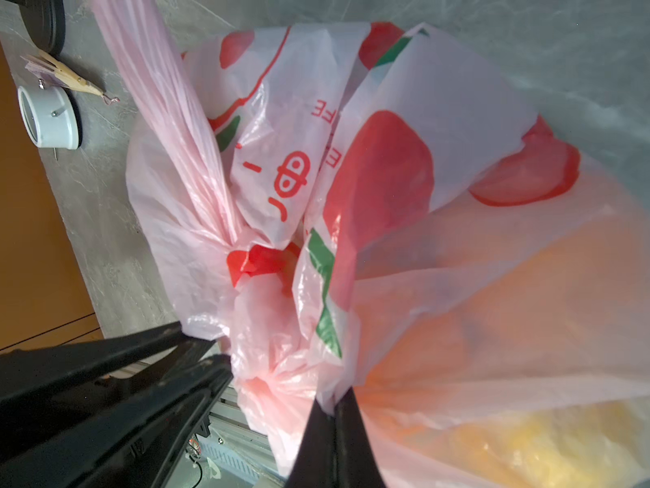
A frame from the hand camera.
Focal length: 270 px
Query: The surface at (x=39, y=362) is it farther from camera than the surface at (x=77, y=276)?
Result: No
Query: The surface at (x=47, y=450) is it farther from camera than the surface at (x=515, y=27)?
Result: No
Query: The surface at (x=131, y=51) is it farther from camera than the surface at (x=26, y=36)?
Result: No
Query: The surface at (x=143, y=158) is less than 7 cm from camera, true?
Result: No
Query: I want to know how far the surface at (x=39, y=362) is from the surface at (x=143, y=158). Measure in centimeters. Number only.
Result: 8.2
